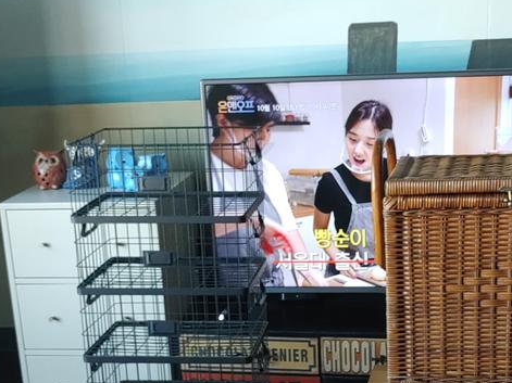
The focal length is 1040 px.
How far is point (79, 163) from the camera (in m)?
2.80
